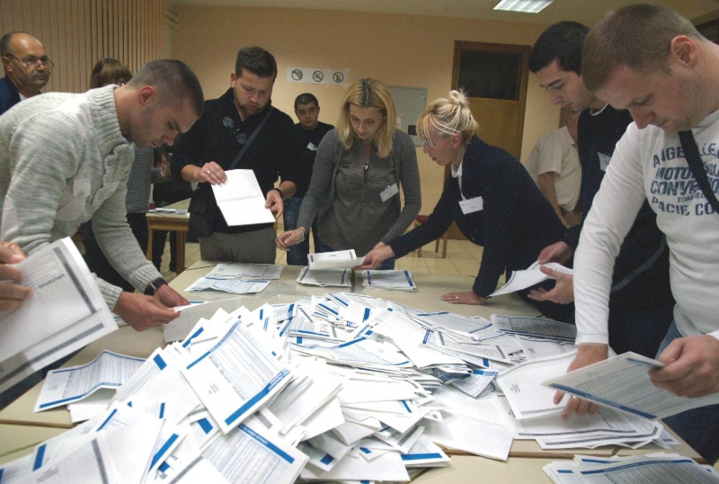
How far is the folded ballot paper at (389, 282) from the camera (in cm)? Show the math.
Edges: (362, 280), (414, 283)
True size ≈ 23.3 cm
Size in pixels = √((414 - 362)² + (283 - 280)²) = 52 px
Focal length ≈ 500 px
Depth = focal length · true size / size in pixels = 500 · 23.3 / 52 = 224.0 cm
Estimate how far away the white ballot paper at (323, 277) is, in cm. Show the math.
Edges: (297, 277), (350, 281)
True size ≈ 23.6 cm
Size in pixels = √((350 - 297)² + (281 - 277)²) = 53 px
Depth = focal length · true size / size in pixels = 500 · 23.6 / 53 = 222.6 cm
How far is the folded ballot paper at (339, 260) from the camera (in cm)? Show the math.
Edges: (308, 263), (364, 258)
True size ≈ 23.9 cm
Size in pixels = √((364 - 308)² + (263 - 258)²) = 56 px
Depth = focal length · true size / size in pixels = 500 · 23.9 / 56 = 213.4 cm
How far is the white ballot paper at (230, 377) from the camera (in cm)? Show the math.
Edges: (202, 403), (268, 344)
True size ≈ 18.4 cm
Size in pixels = √((268 - 202)² + (403 - 344)²) = 89 px
Depth = focal length · true size / size in pixels = 500 · 18.4 / 89 = 103.4 cm
